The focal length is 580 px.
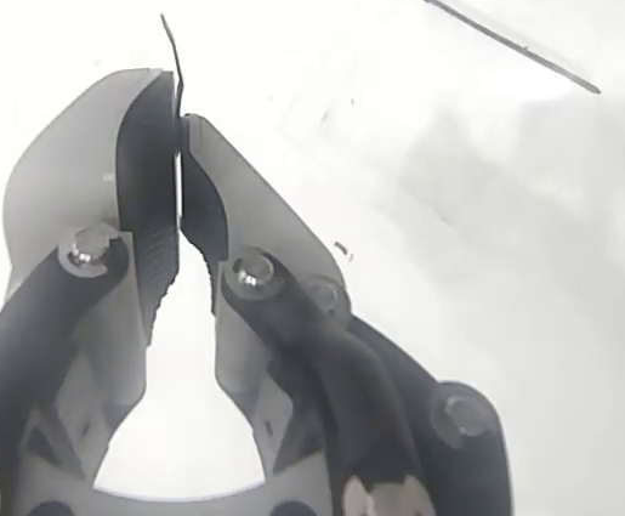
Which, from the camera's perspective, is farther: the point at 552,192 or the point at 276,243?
the point at 552,192

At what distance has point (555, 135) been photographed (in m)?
0.276

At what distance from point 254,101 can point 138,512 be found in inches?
11.37

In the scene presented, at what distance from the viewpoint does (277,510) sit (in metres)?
0.069

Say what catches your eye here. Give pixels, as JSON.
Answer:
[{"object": "thin black plastic zip tie", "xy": [179, 72]}]

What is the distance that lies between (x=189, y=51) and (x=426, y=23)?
141 mm

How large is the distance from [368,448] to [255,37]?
0.287m

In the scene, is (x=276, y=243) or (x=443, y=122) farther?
(x=443, y=122)

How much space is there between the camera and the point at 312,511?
0.230 feet

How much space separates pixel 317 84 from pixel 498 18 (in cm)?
9.3

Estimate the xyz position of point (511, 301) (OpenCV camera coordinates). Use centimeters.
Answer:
(9.0, 1.8, 30.0)

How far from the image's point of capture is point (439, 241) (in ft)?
1.007

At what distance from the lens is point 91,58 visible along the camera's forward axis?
0.371 m

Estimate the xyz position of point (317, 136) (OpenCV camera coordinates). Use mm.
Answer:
(4, -65, 320)

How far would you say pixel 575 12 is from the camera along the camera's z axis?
0.260 m

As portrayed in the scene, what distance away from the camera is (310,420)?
0.081 m

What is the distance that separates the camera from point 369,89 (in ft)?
0.994
